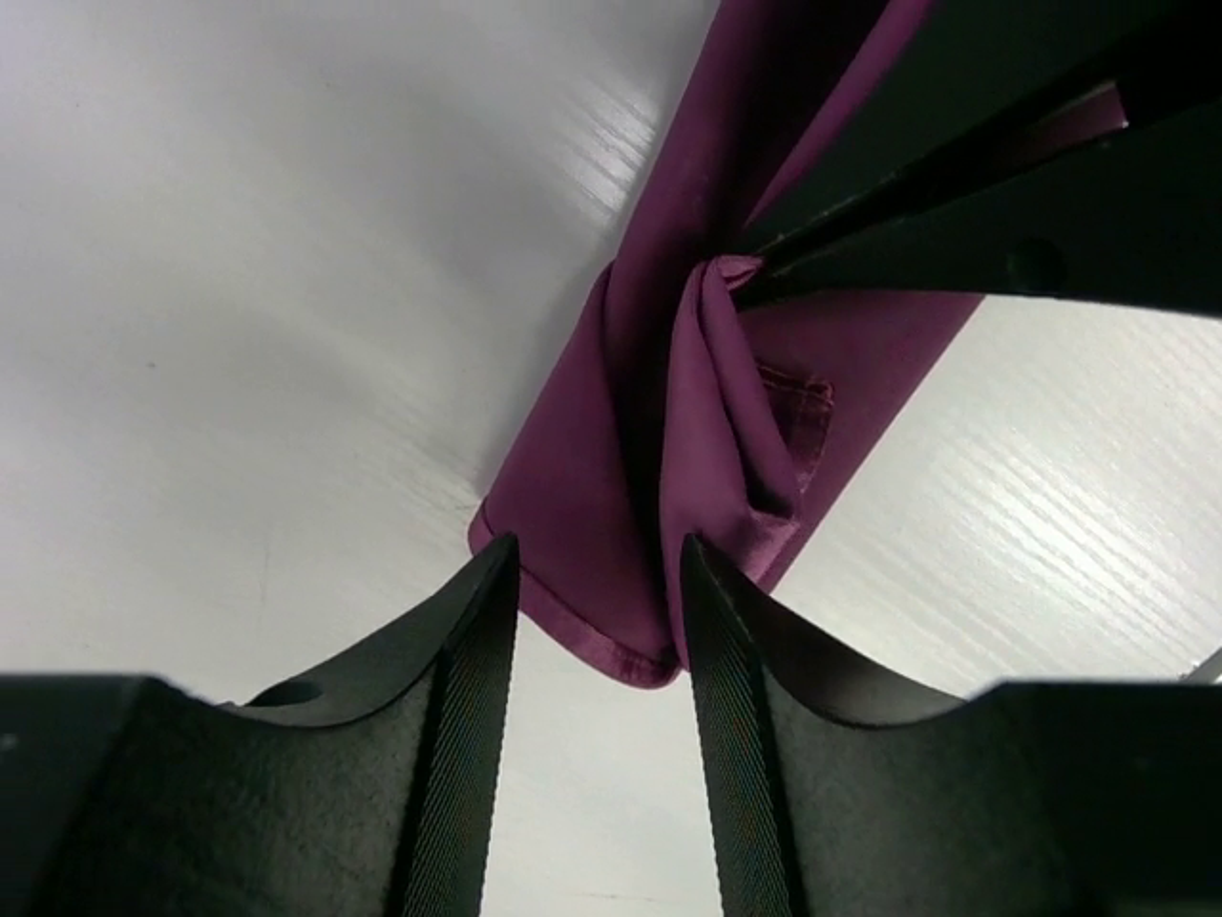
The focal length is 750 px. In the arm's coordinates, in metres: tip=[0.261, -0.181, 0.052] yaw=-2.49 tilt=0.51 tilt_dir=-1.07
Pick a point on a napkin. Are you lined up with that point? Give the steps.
Napkin: pixel (575, 480)
Where the gripper would land: (588, 508)
Gap right in the picture: about -0.002 m
Gap up in the picture: about 0.007 m
Picture right, in the arm's axes = (cos(yaw), sin(yaw)) = (cos(-2.49), sin(-2.49)) = (-0.795, -0.606)
Picture up, in the arm's axes = (-sin(yaw), cos(yaw)) = (0.606, -0.795)
Move = gap right * picture right + gap up * picture up = -0.002 * (-0.795, -0.606) + 0.007 * (0.606, -0.795) = (0.006, -0.004) m
New position = tip + move = (0.261, -0.181) + (0.006, -0.004) = (0.267, -0.185) m
Length of the move = sqrt(0.006^2 + (-0.004)^2) = 0.007 m
Lined up (within 0.02 m)? 0.007 < 0.02, so yes
